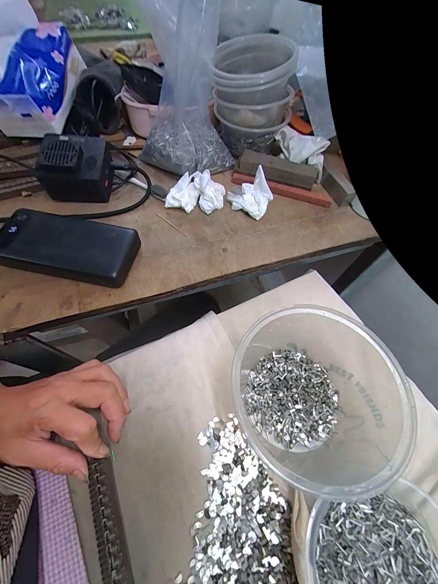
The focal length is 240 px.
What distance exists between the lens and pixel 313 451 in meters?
0.24

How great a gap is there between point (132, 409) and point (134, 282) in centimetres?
13.6

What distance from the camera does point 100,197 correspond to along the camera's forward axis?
0.34 meters

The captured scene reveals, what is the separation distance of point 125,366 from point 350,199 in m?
0.37

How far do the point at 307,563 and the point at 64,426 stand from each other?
0.20 meters

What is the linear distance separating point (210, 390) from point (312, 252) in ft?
0.69

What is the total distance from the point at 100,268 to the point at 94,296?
33 millimetres

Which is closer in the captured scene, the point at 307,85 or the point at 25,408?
the point at 25,408

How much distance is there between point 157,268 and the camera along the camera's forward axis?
29.1 centimetres

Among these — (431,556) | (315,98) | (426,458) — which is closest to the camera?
(431,556)

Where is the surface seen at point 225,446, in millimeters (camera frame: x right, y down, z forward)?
(6, 145, 228)

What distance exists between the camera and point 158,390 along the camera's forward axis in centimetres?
25.2

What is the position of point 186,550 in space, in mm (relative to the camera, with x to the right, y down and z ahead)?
(-26, 207, 194)

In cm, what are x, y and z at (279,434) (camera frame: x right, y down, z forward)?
(6.0, 14.2, 24.1)

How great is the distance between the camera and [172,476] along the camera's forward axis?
0.711ft

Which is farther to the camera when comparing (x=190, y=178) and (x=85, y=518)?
(x=190, y=178)

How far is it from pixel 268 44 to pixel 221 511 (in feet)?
1.79

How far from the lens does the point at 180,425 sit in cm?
23.7

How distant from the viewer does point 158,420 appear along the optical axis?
239 mm

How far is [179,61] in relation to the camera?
0.28 m

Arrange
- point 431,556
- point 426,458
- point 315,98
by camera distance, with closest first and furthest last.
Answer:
point 431,556 → point 426,458 → point 315,98

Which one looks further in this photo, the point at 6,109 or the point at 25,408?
the point at 6,109

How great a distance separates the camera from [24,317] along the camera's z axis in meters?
0.26
